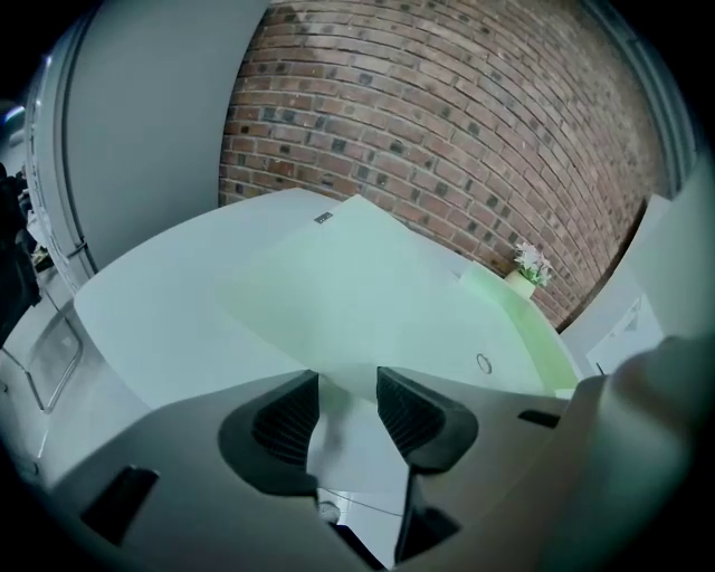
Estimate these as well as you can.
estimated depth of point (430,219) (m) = 0.54
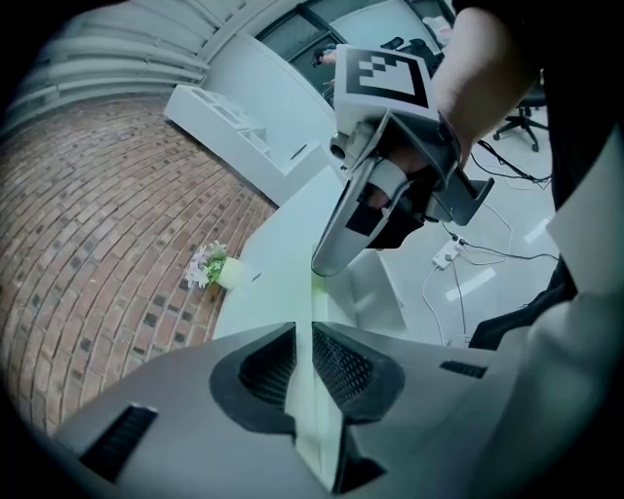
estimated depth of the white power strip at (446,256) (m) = 0.63
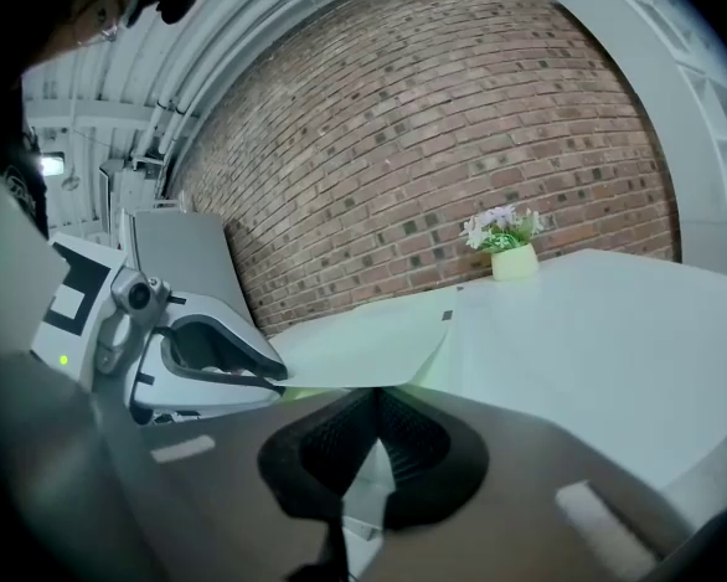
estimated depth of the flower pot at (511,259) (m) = 0.39
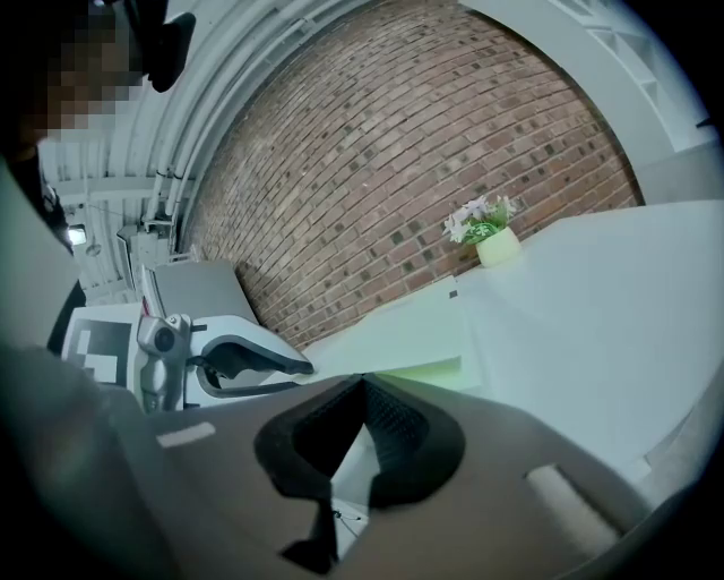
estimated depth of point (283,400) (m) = 0.07
